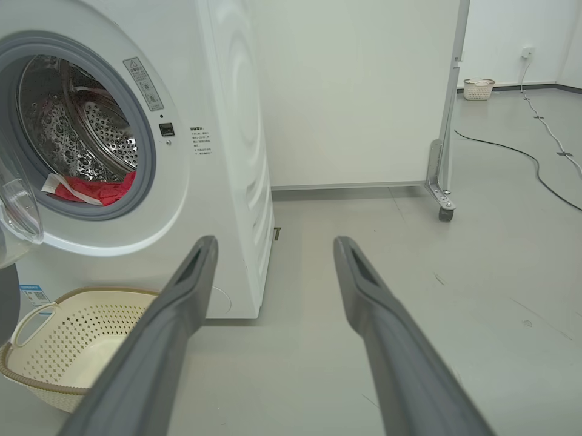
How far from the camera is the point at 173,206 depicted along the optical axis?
1.744ft

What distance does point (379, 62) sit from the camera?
91.0 cm

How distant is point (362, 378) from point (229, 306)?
30.3 cm

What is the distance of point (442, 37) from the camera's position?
0.879 metres

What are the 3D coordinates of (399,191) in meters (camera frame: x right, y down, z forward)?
(0.419, -0.103, 1.209)

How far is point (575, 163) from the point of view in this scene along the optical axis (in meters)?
1.300

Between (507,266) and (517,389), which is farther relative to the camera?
(507,266)

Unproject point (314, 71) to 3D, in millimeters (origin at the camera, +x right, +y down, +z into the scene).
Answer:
(68, -435, 924)

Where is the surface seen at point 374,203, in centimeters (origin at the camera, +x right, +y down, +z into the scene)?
(30.4, -5.4, 113.7)

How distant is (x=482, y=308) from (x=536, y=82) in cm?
264.4

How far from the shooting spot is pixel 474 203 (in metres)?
1.091

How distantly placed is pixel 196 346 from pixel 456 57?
103.8cm

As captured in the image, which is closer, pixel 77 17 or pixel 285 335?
pixel 77 17

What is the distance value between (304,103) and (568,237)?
86.0cm

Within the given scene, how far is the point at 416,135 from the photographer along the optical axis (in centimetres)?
101.5

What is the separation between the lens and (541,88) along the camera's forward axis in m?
2.540

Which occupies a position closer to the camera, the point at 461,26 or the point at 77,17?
the point at 77,17

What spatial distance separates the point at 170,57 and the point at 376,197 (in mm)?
924

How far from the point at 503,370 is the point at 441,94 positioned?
767 mm

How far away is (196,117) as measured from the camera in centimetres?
44.5

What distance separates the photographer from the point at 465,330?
62.9cm

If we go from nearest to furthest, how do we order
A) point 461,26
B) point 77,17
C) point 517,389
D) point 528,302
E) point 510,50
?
point 77,17, point 517,389, point 528,302, point 461,26, point 510,50

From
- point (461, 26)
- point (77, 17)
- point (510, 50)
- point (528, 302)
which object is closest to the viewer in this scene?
point (77, 17)
